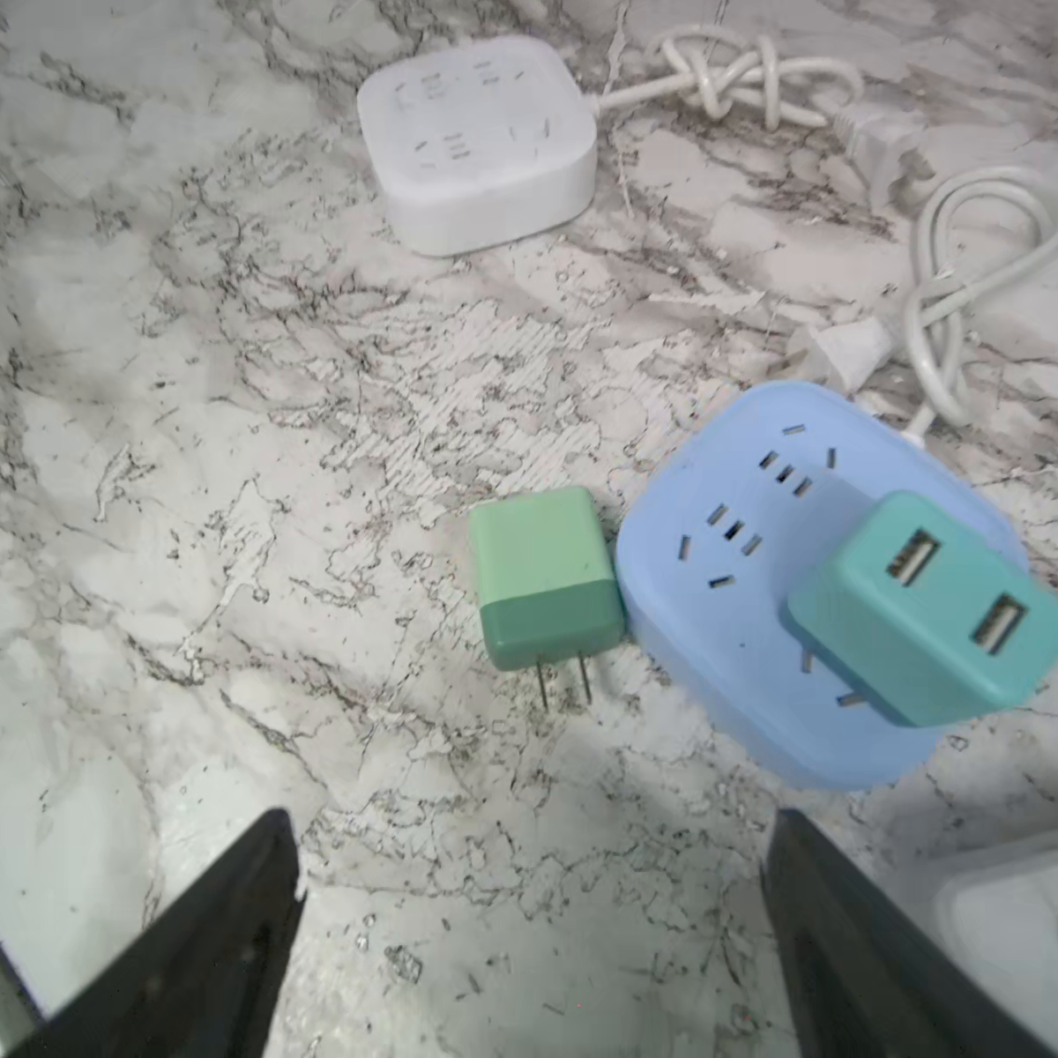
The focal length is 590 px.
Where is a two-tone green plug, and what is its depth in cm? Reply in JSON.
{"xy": [546, 576], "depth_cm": 17.9}
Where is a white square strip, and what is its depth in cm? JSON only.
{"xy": [473, 145], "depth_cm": 25.9}
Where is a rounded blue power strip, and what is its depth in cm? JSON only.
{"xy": [675, 602], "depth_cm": 16.8}
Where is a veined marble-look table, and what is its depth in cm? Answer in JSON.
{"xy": [84, 459], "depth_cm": 23.9}
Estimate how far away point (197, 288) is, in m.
0.28
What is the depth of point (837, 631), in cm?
13.5
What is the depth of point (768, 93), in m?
0.28
